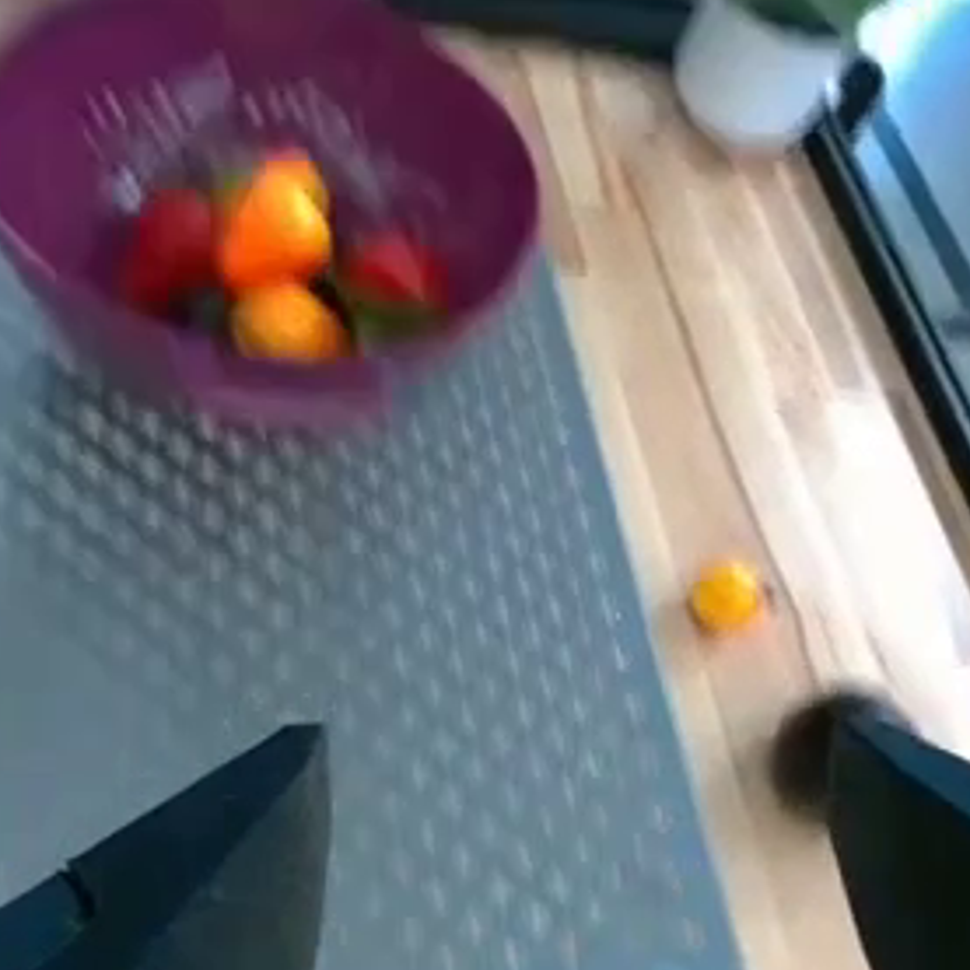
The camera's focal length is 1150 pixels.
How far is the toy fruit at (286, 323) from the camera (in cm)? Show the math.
True size ≈ 3.0 cm
Endpoints: (232, 323), (341, 323)
Size in the image = 341 - 232 = 109 px
Distance from the camera = focal length · true size / size in the image = 1150 · 3.0 / 109 = 31.7 cm
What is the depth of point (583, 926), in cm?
28.7
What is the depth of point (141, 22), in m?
0.33
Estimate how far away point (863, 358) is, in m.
0.65
